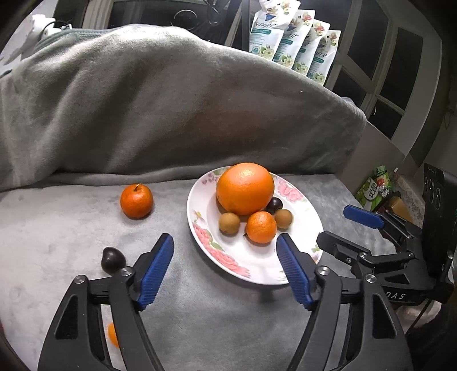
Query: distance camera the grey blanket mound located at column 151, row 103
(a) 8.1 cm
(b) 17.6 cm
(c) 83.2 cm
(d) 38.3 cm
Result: (b) 17.6 cm
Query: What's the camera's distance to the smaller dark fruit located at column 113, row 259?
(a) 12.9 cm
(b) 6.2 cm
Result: (a) 12.9 cm
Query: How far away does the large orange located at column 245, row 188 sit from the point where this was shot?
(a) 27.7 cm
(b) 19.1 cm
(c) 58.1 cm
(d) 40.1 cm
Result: (b) 19.1 cm
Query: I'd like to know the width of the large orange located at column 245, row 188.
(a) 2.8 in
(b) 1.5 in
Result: (a) 2.8 in
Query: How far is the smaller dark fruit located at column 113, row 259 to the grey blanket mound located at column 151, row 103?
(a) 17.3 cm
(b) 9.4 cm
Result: (a) 17.3 cm
